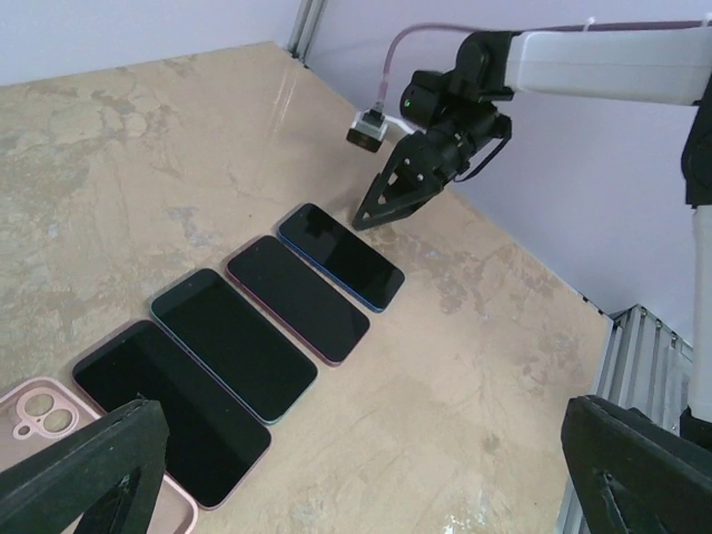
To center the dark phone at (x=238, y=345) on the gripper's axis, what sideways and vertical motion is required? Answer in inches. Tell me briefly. You'd move 4.2 inches to the left and 5.9 inches down.
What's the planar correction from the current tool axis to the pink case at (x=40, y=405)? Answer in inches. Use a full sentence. The gripper should go 8.7 inches to the left and 5.5 inches down.
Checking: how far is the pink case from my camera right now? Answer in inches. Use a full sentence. From where the picture was taken, the pink case is about 11.6 inches away.
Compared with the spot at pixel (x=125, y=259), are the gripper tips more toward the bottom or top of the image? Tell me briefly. The gripper tips are closer to the bottom edge than the spot at pixel (x=125, y=259).
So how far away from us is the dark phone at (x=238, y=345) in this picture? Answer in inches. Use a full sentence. The estimated depth of the dark phone at (x=238, y=345) from the camera is 14.7 inches.
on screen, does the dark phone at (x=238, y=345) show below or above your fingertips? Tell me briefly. The dark phone at (x=238, y=345) appears above the fingertips in the frame.
